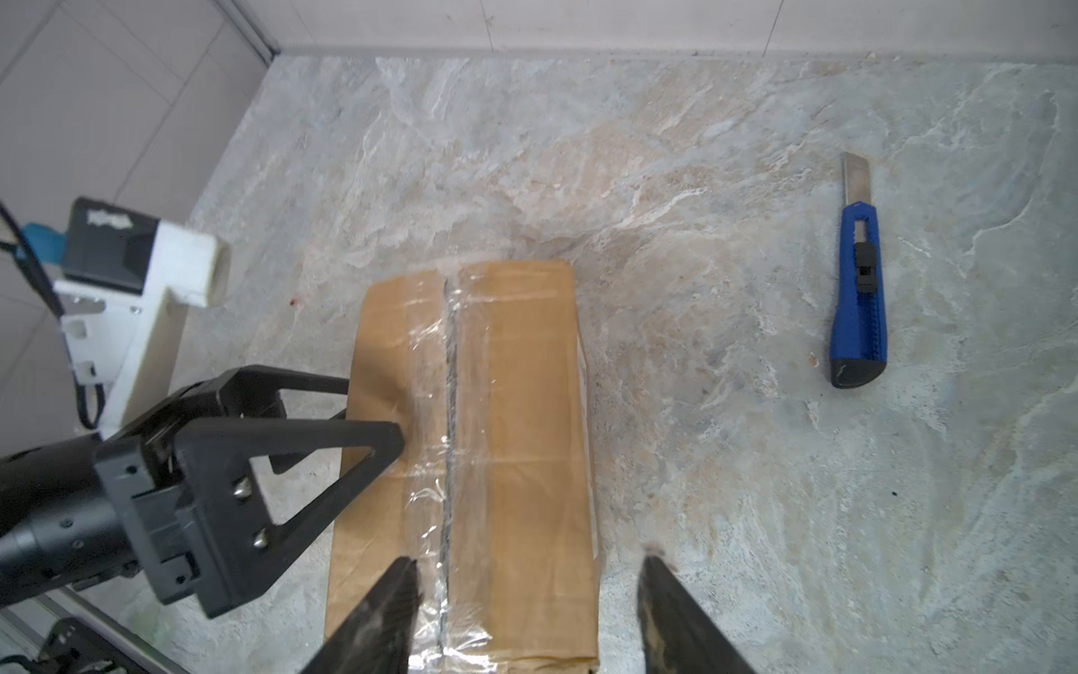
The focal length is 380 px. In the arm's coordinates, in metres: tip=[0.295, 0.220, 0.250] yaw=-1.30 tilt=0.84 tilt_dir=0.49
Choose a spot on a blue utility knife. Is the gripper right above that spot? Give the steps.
Blue utility knife: pixel (860, 304)
Where the gripper would land: (556, 551)
Offset right in the picture ≈ 0.234 m
Offset up in the picture ≈ 0.161 m
Picture right, in the arm's axes = (cos(yaw), sin(yaw)) = (cos(-1.30), sin(-1.30)) = (0.267, -0.964)
Picture up, in the arm's axes = (-sin(yaw), cos(yaw)) = (0.964, 0.267)
Move = offset right · picture right + offset up · picture up = 0.234 · (0.267, -0.964) + 0.161 · (0.964, 0.267) = (0.218, -0.183) m
New position = tip + move = (0.295, 0.220) + (0.218, -0.183) = (0.513, 0.037) m
Length of the move = √(0.218² + (-0.183)²) = 0.285 m
Lined up (within 0.02 m)? 0.285 ≥ 0.02, so no
